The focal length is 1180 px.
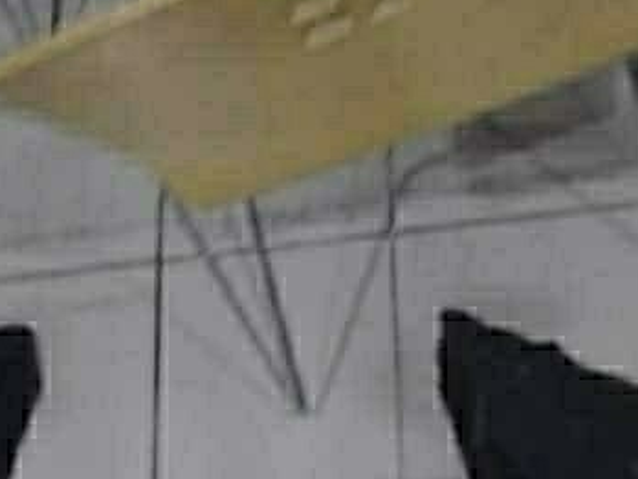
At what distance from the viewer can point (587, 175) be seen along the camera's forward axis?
49.80 inches

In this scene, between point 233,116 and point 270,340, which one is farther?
point 270,340

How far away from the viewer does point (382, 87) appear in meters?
0.722

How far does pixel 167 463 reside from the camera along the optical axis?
1.287 meters

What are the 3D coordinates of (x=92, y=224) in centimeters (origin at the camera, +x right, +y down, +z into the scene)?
(-27.1, -1.7, 141.3)

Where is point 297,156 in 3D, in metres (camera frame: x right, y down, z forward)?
(-0.014, -0.056, 0.810)

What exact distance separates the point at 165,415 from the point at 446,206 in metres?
0.385

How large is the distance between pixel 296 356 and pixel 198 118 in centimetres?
64.2

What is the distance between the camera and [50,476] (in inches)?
52.01

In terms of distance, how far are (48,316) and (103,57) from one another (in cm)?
88.4

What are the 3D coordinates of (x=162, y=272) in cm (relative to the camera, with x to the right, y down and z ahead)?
(-18.1, 3.8, 136.7)

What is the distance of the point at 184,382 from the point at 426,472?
291mm

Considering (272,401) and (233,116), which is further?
(272,401)

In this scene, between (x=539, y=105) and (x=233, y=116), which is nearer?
(x=233, y=116)

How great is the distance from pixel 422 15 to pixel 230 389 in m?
0.739

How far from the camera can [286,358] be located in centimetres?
127.4

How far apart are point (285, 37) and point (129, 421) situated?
80.0 centimetres

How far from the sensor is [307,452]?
1248mm

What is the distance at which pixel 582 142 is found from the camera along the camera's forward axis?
1.279 metres

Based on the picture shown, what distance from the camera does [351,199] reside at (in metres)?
1.331

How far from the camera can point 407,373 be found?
1.247 metres
